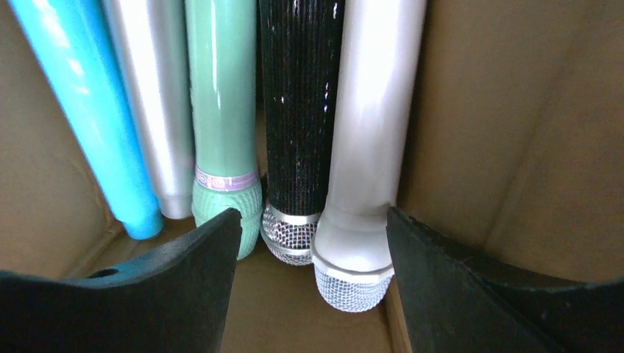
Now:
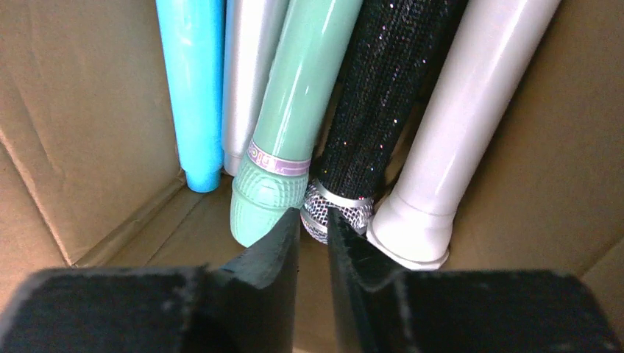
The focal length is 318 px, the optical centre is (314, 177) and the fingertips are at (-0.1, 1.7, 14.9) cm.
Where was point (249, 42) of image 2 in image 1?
[147, 81]
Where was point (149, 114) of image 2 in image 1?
[51, 170]
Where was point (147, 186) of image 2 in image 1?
[69, 248]
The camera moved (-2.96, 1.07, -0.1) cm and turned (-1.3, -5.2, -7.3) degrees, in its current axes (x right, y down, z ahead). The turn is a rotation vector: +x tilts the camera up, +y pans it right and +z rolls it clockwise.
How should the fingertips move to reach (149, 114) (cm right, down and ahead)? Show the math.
Match in image 1: (51, 170)
Lens distortion: small
Corrected for the turn = (51, 170) rotated by (1.3, 5.2, 7.3) degrees = (99, 134)
Shift in x = 99 − 149 = -50 px
Pixels from centre = 99 − 314 = -215 px
Depth = (focal length × move right − pixels from centre × move ahead) / shift = (318 × (-2.96) − (-215) × (-0.1)) / (-50) = (-941.28 − 21.5) / (-50) = -962.78 / (-50) = 19.3 cm
Right of the camera ≈ -10.2 cm
Down from the camera ≈ -3.9 cm
Offset = (right, down, depth) − fingertips = (-10.2, -3.9, 19.3) − (-0.1, 1.7, 14.9) = (-10.1, -5.6, 4.4) cm
Between the fingers? no
